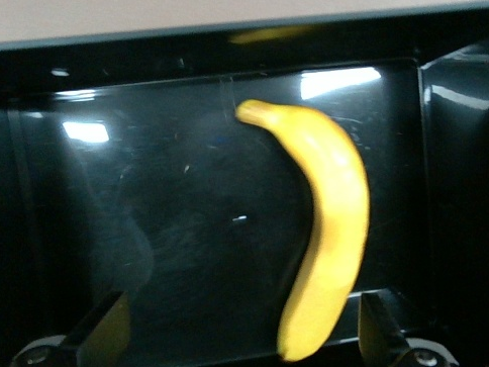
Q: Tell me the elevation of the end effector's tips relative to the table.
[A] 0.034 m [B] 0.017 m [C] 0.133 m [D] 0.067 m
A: [C] 0.133 m
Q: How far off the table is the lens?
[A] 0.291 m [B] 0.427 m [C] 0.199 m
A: [A] 0.291 m
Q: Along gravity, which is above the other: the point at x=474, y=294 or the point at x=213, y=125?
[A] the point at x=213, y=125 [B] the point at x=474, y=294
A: [B] the point at x=474, y=294
